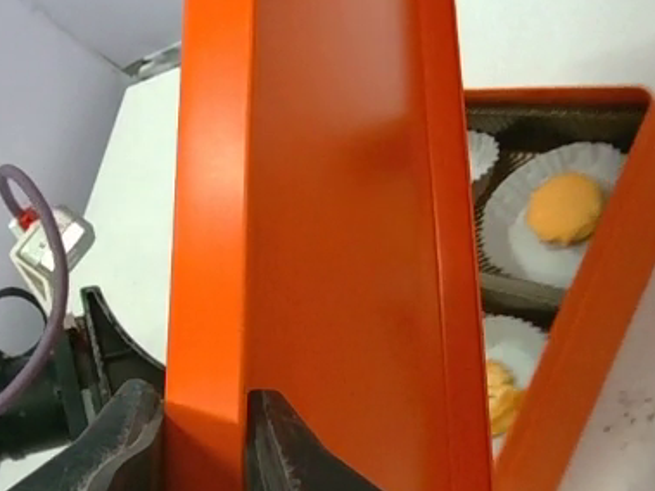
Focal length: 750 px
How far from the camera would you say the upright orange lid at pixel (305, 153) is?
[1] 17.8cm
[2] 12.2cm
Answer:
1
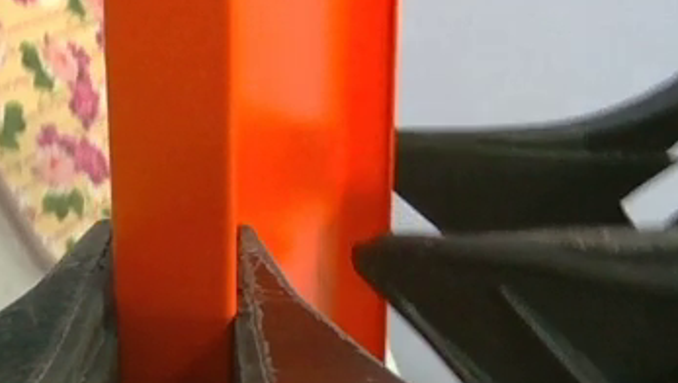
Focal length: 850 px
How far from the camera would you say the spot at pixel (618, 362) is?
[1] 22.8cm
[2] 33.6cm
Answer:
1
